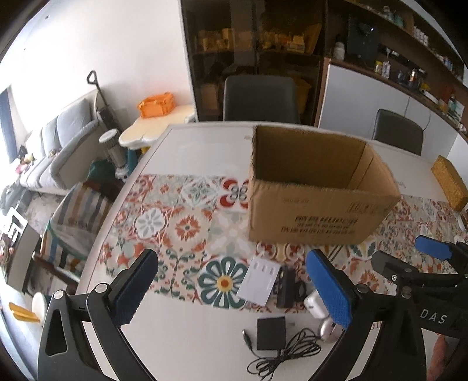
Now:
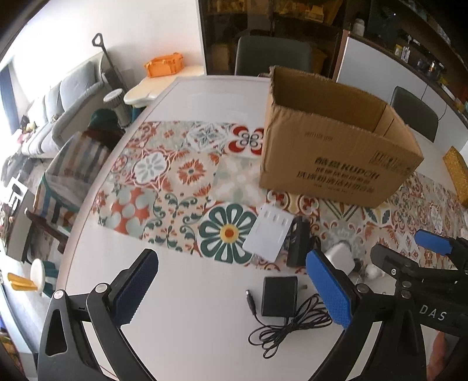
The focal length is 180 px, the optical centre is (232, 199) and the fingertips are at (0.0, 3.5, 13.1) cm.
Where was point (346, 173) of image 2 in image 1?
[325, 224]
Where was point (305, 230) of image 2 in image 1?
[290, 277]
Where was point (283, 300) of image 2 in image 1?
[275, 336]
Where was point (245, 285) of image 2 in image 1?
[241, 326]
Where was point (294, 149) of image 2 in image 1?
[275, 212]
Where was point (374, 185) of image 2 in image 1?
[355, 228]
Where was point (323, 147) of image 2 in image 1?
[301, 208]
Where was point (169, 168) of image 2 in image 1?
[167, 224]
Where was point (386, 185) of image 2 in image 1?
[366, 225]
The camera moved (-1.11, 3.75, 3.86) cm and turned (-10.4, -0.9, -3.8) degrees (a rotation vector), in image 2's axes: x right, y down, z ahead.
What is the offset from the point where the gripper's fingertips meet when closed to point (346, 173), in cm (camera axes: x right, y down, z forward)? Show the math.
Match in image 1: (325, 224)
Lens distortion: too large to triangulate
Depth by eye ~ 20.7 cm
Right of the camera ~ 15.5 cm
Down from the camera ~ -3.5 cm
Offset = (right, down, depth) - fingertips = (15.5, -3.5, 20.7) - (0.0, 3.5, 13.1) = (15.5, -7.0, 7.6) cm
Would closing now pinch that exact spot? no
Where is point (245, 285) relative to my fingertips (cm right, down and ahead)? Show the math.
Match in image 1: (241, 326)
Lens distortion: too large to triangulate
Depth by eye ~ 22.1 cm
Right of the camera ~ 1.8 cm
Down from the camera ~ 11.5 cm
Offset = (right, down, depth) - fingertips = (1.8, 11.5, 22.1) - (0.0, 3.5, 13.1) = (1.8, 8.0, 9.0) cm
Would closing now pinch that exact spot? no
